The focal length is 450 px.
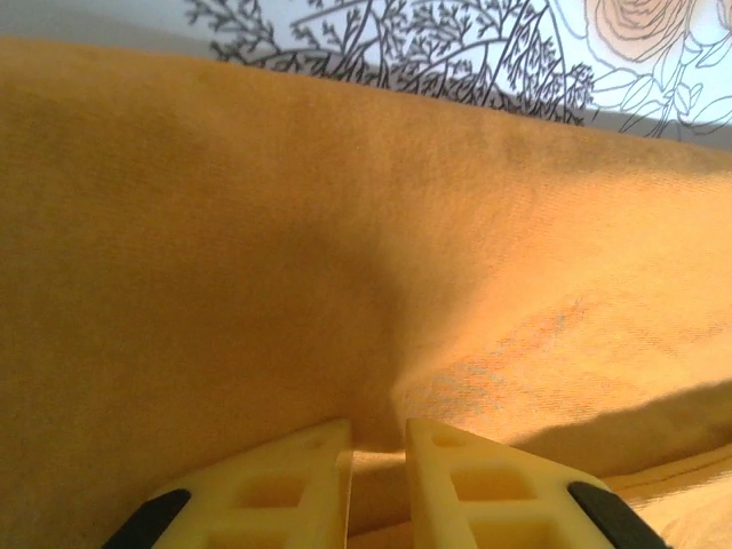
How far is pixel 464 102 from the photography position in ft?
0.273

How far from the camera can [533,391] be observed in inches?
4.51

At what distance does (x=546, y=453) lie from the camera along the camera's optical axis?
0.394 ft

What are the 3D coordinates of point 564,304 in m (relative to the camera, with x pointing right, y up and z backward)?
(0.050, -0.008, -0.114)

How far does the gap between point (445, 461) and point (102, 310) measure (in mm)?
58

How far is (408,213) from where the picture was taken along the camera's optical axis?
8.0 centimetres

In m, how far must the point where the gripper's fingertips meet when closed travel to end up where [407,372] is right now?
0.015

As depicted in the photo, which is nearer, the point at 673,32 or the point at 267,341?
the point at 267,341

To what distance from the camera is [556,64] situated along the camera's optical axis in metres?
0.089

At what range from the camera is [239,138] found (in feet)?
0.212

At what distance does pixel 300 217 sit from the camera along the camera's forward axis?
0.239 feet

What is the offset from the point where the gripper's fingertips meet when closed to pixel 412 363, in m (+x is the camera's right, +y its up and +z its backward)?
(0.007, 0.016, 0.000)

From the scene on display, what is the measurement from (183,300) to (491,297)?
6.1cm

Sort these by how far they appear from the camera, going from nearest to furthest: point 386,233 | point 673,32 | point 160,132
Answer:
point 160,132 < point 386,233 < point 673,32

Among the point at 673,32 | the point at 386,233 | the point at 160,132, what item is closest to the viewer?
the point at 160,132

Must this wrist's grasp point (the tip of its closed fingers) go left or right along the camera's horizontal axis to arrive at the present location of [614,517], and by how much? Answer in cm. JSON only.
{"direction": "right", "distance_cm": 3.0}

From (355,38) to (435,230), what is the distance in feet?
0.115

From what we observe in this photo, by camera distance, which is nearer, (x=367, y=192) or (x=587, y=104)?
(x=367, y=192)

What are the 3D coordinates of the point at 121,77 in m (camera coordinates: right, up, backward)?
(-0.032, 0.025, -0.057)

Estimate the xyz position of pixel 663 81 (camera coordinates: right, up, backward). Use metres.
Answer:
(0.070, 0.046, -0.104)

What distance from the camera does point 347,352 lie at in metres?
0.086

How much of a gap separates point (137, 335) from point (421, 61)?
6.5 centimetres

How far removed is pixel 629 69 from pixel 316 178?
7.8 centimetres

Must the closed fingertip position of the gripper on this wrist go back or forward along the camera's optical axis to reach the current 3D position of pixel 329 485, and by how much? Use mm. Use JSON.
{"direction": "back", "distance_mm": 28}

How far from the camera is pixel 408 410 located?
0.098m

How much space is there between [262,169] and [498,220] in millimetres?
47

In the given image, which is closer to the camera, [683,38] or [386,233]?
[386,233]
